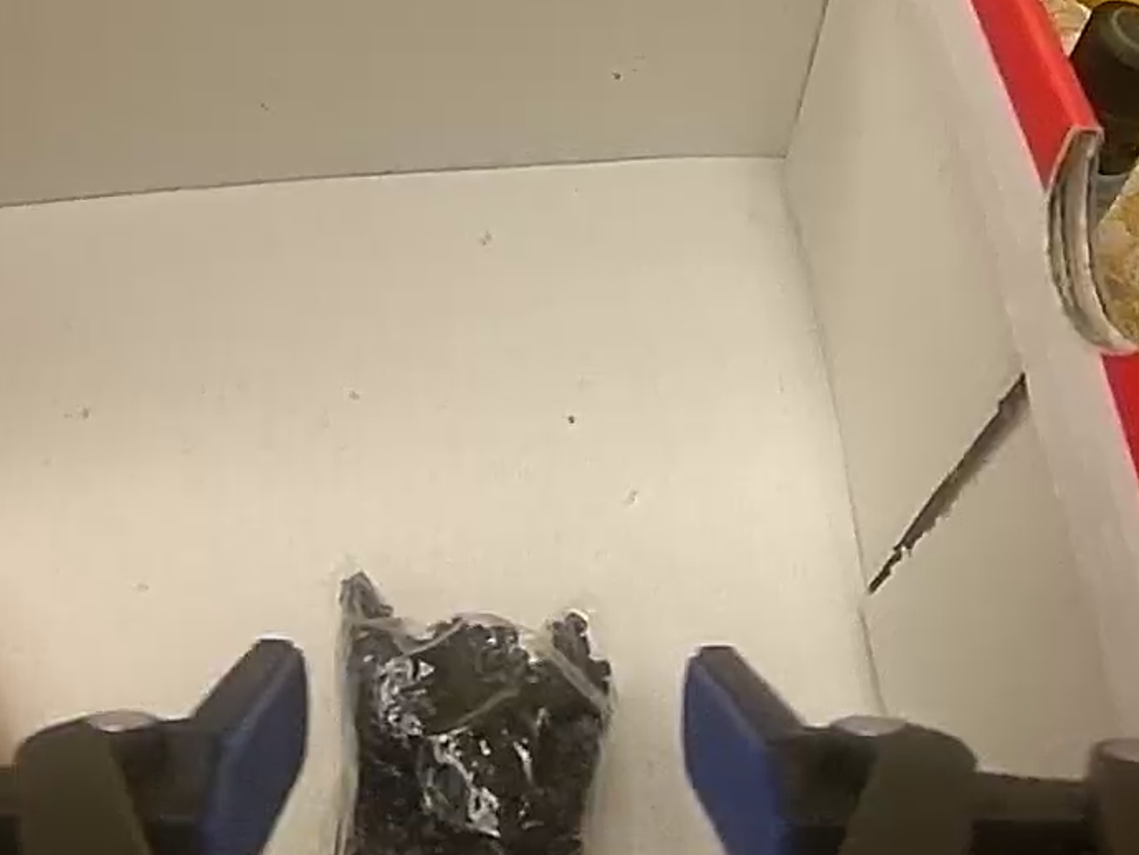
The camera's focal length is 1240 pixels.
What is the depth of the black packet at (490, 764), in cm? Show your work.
Physical span ≈ 3.7 cm
Edges: (351, 747), (595, 777)
Span in pixels = sqrt((595 - 351)^2 + (777 - 747)^2) = 246 px
Distance = focal length * physical span / span in pixels = 1240 * 3.7 / 246 = 18.7 cm
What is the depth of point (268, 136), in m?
0.246
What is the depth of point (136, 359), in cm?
23.8
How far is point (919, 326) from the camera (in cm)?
18.2
